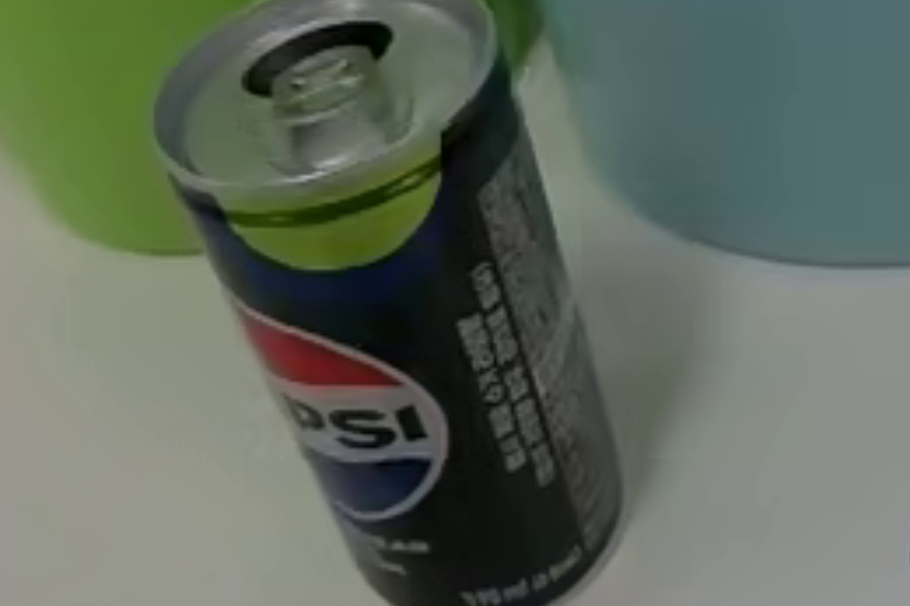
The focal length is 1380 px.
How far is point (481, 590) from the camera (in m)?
0.228
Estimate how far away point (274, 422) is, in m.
0.292
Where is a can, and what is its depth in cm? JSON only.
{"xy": [376, 197], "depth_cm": 18.0}
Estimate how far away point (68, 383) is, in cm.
32.1
